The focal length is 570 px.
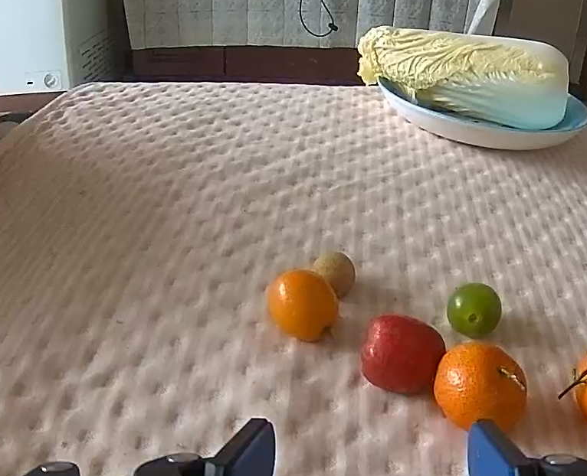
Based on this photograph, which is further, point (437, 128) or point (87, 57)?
point (87, 57)

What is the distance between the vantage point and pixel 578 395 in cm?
21.9

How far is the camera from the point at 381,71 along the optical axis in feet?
1.685

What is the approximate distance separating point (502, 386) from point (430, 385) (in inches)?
1.66

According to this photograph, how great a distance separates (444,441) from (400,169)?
25.0 centimetres

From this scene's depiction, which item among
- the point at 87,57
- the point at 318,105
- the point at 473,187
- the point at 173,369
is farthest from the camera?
the point at 87,57

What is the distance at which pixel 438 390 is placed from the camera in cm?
21.6

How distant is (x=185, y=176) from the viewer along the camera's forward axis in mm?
407

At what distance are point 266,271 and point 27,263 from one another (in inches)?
5.68

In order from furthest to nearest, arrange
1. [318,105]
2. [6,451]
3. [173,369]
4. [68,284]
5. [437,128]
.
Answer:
1. [318,105]
2. [437,128]
3. [68,284]
4. [173,369]
5. [6,451]

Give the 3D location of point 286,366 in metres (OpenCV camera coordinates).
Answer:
(-0.004, 0.057, 0.250)

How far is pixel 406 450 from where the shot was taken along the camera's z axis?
8.35 inches

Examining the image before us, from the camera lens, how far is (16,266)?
12.36 inches

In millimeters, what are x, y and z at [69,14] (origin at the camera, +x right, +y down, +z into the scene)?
(-696, -689, 1563)

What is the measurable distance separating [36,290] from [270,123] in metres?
0.268

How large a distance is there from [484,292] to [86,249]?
0.740ft

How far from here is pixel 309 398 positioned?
0.235 m

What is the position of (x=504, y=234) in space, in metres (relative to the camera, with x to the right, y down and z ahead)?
(0.135, -0.004, 0.352)

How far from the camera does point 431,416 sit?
0.226 m

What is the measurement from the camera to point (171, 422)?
0.224 m

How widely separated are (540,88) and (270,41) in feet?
4.705

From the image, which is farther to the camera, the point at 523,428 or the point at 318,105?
the point at 318,105

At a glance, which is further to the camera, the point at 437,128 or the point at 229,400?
the point at 437,128
